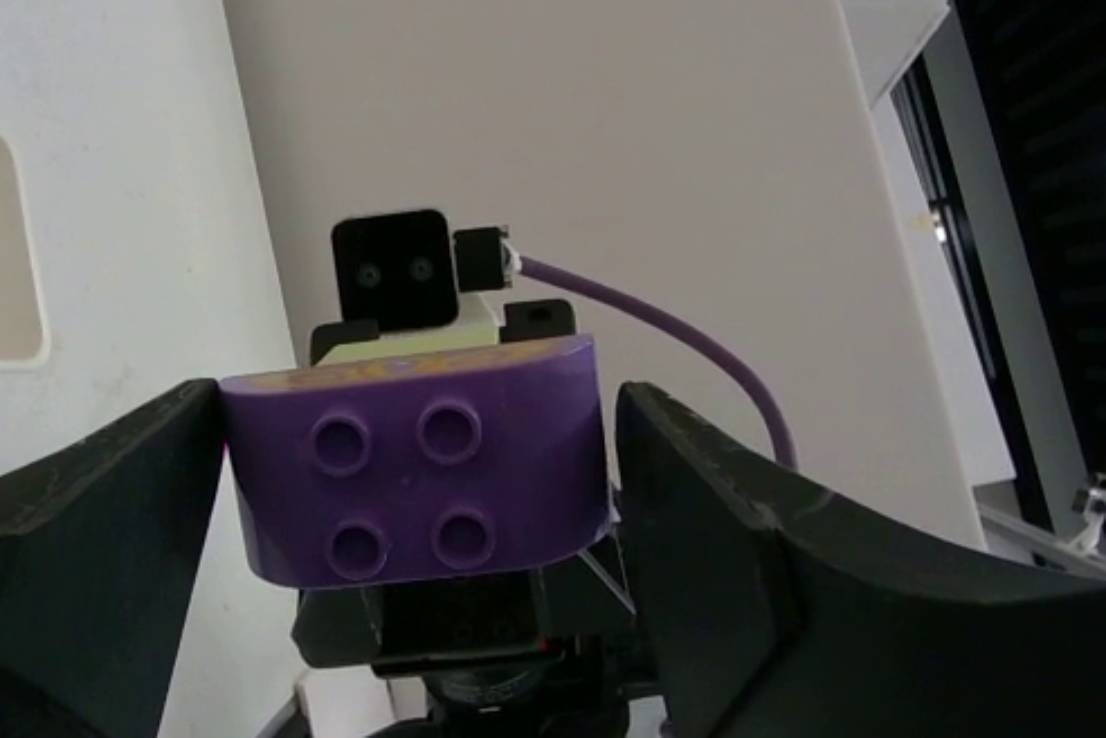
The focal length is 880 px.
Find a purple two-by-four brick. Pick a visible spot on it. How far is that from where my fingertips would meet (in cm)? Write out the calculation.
Where the fingertips would meet: pixel (431, 399), depth: about 14.9 cm
Purple two-by-four brick: pixel (439, 464), depth: about 13.2 cm
Ahead = object depth - fingertip depth = 13.2 - 14.9 = -1.7 cm
Right of the fingertips: about 0.2 cm
Down from the fingertips: about 0.8 cm
Total distance = sqrt(ahead^2 + right^2 + down^2) = sqrt((-1.7)^2 + 0.2^2 + 0.8^2) = 1.9 cm
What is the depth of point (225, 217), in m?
0.69
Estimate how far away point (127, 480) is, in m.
0.11
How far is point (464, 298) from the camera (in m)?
0.32
